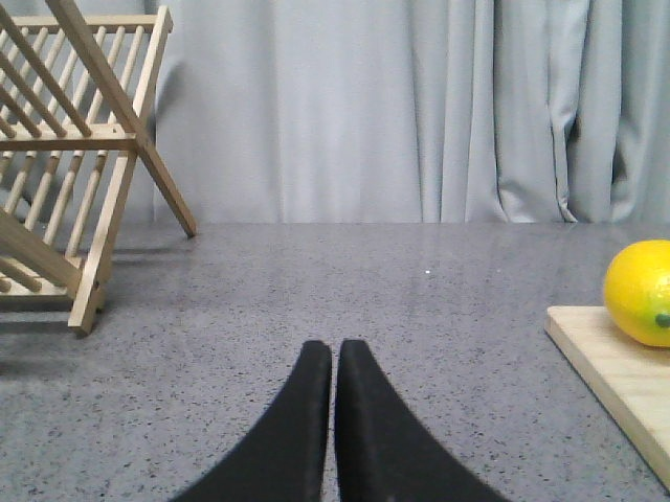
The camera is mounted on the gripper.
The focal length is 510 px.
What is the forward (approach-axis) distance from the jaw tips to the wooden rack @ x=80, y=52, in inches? 12.1
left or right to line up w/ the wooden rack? left
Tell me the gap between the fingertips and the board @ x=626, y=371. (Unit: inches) 10.2
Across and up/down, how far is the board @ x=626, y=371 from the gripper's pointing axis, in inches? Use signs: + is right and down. [6.8, 4.4]
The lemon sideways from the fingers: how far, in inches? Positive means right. 7.3
